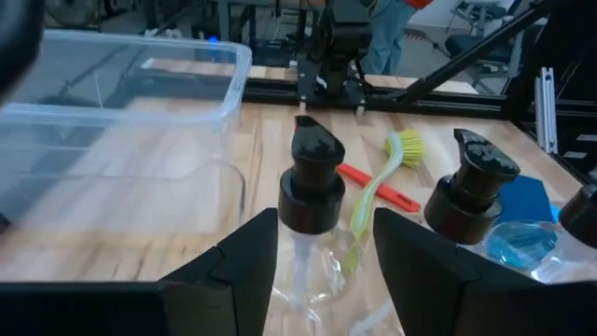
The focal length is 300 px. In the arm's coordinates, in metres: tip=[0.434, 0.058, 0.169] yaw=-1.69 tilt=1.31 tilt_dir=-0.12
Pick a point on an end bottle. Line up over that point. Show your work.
End bottle: at (308, 232)
Where the gripper would land: below the picture
Offset right in the picture ≈ -0.006 m
Offset up in the picture ≈ 0.019 m
Picture right, in the arm's axes = (cos(yaw), sin(yaw)) = (cos(-1.69), sin(-1.69)) = (-0.119, -0.993)
Picture up, in the arm's axes = (-sin(yaw), cos(yaw)) = (0.993, -0.119)
Move = offset right × picture right + offset up × picture up = -0.006 × (-0.119, -0.993) + 0.019 × (0.993, -0.119) = (0.020, 0.004) m
New position = tip + move = (0.434, 0.058) + (0.020, 0.004) = (0.454, 0.062) m
Length of the move = √(0.020² + 0.004²) = 0.02040 m
Lined up before the move (within 0.02 m)? 0.02040 ≥ 0.02, so no
